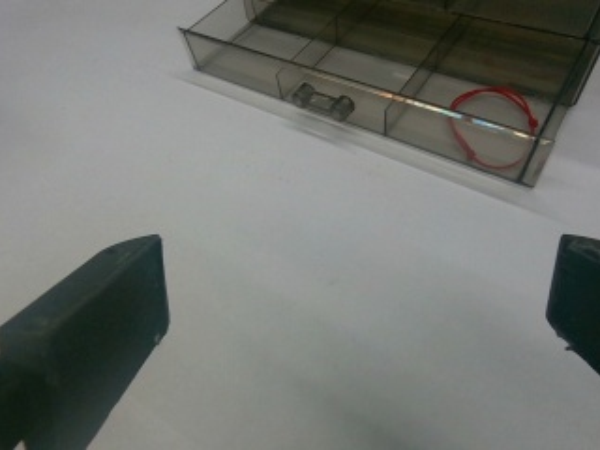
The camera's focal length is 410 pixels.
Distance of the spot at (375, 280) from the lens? 172mm
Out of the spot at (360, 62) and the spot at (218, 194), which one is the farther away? the spot at (360, 62)
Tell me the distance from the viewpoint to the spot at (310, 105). 231mm
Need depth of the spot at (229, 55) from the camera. 252mm
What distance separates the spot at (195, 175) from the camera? 223mm
